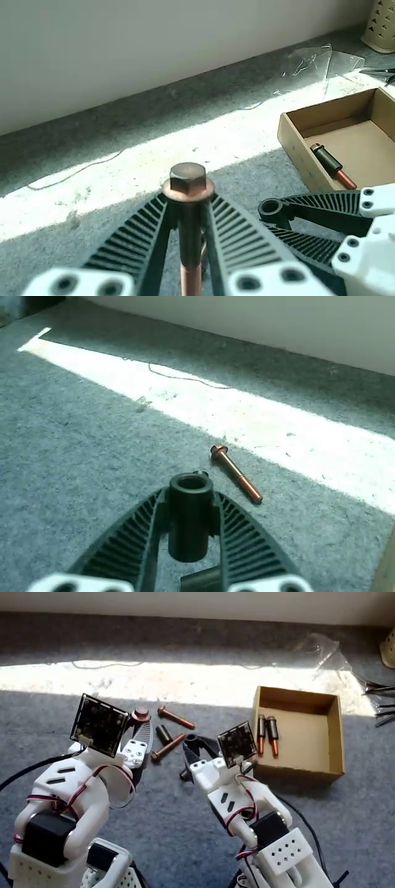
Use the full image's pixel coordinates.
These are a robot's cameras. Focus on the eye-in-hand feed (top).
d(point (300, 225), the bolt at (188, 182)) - 26.1 centimetres
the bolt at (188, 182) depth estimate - 11.2 centimetres
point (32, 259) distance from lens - 33.3 centimetres
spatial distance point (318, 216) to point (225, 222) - 11.3 centimetres
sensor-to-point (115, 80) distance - 49.2 centimetres
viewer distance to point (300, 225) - 32.8 centimetres
